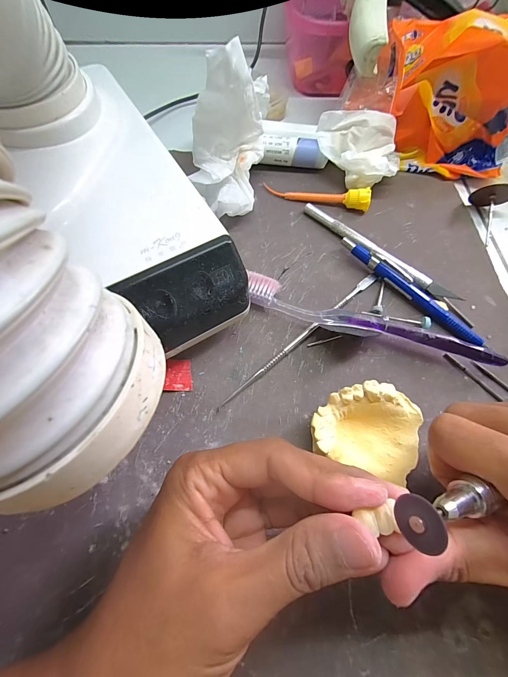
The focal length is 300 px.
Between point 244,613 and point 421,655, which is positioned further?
point 421,655

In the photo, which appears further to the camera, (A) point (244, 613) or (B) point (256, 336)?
(B) point (256, 336)

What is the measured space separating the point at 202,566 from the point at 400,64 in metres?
0.350

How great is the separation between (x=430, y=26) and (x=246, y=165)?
0.175 meters

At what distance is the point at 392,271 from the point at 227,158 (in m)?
0.157

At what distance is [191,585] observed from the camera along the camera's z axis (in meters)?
0.102

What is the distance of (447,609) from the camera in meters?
0.155

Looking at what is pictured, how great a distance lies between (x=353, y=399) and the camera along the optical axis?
6.98 inches

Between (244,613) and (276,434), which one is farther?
(276,434)

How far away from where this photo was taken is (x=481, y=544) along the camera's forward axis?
0.377 feet

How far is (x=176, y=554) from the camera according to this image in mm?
111

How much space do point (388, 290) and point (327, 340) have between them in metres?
0.067

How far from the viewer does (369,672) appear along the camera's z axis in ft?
0.476

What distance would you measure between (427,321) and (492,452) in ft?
0.381

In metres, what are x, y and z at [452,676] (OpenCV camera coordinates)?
(0.096, 0.163, 0.146)

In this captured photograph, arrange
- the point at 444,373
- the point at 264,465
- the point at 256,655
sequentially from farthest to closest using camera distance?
the point at 444,373 > the point at 256,655 > the point at 264,465

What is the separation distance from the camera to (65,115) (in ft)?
0.534

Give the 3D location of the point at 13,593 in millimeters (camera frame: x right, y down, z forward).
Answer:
(-120, 128, 151)

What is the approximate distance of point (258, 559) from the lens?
104 mm

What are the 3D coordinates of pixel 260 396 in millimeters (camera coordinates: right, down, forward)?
(4, 37, 195)

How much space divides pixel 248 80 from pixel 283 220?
0.307 feet

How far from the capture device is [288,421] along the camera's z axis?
0.189 m

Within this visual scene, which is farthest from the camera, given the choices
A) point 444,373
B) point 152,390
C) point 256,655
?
point 444,373
